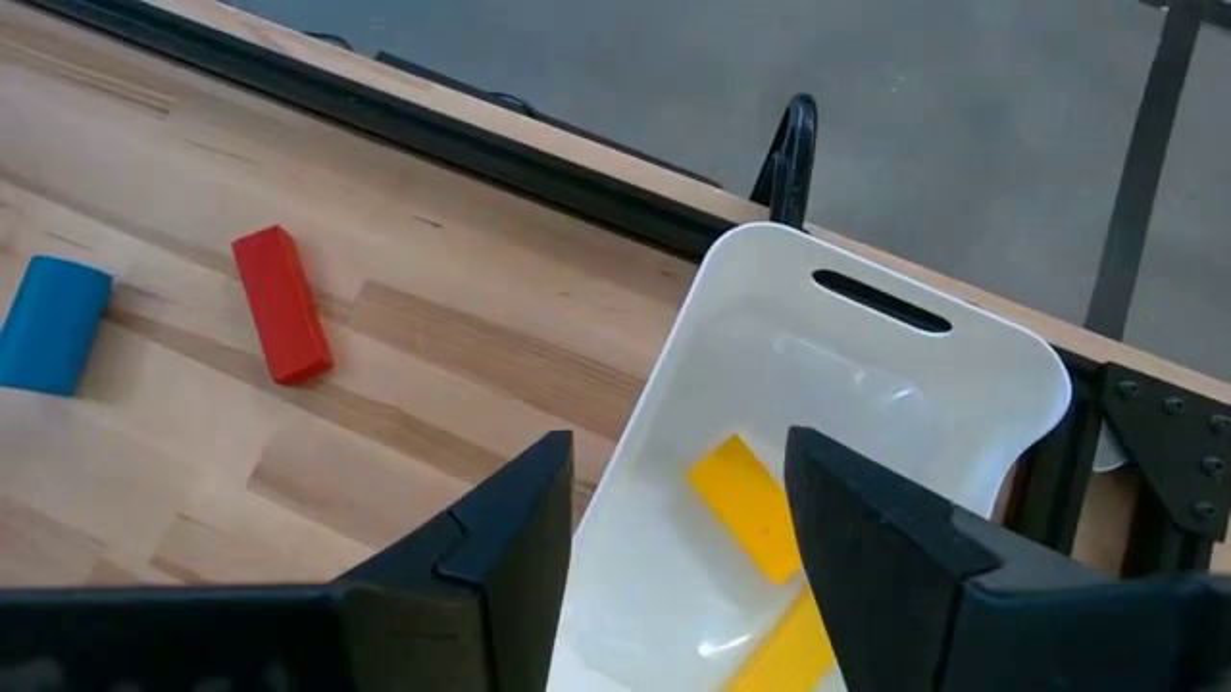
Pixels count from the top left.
With pixel rows counted downward from the top edge, which has the larger row number, the red block at (297, 356) or the yellow block at (737, 487)? -> The yellow block
To swap the places of the red block at (297, 356) and the yellow block at (737, 487), which way in the image must the yellow block at (737, 487) move, right or left? -> Left
If the photo were flipped upside down, which of the red block at (297, 356) or the yellow block at (737, 487) would end up nearer the bottom edge? -> The red block
Loading items starting from the right side of the image, is the yellow block at (737, 487) loaded before or after the red block at (297, 356)? -> Before
